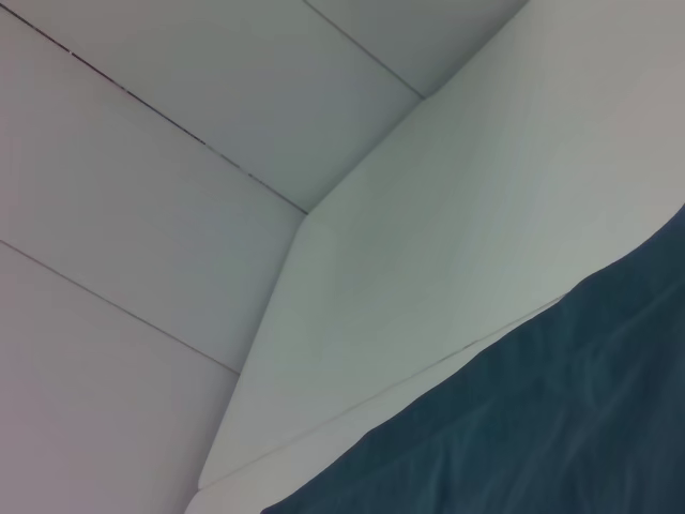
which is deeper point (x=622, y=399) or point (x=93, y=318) point (x=93, y=318)
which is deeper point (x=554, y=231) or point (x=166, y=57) point (x=166, y=57)
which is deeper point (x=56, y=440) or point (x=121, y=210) point (x=121, y=210)
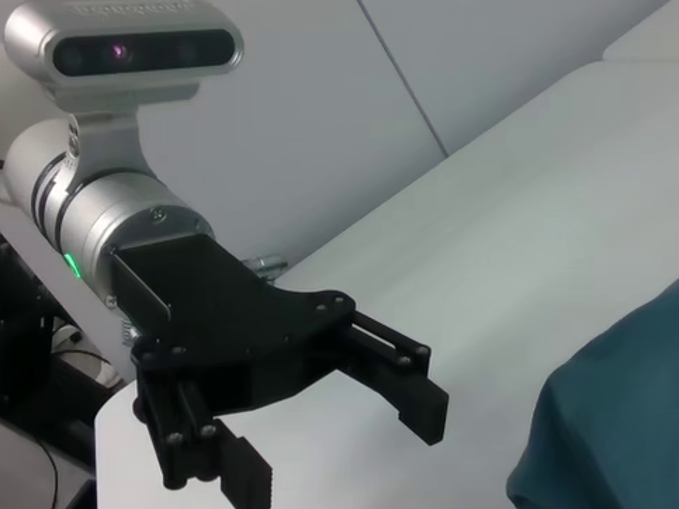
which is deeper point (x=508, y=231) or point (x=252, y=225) point (x=252, y=225)
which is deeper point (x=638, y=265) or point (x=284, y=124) point (x=284, y=124)
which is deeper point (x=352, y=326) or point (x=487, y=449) point (x=487, y=449)
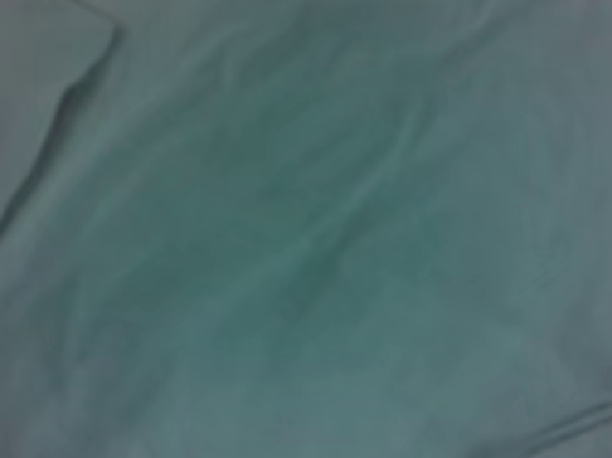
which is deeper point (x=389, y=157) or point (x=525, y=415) point (x=389, y=157)
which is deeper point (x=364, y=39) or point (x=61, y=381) point (x=364, y=39)
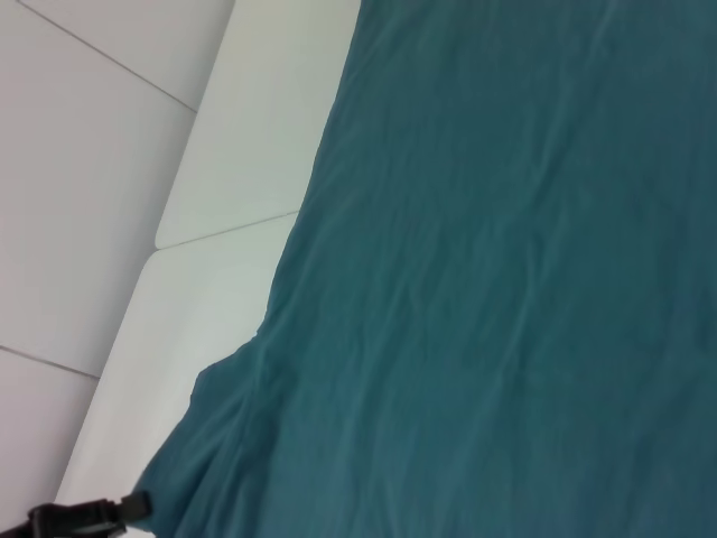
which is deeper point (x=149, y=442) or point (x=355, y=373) point (x=149, y=442)
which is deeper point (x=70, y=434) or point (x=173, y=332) point (x=70, y=434)
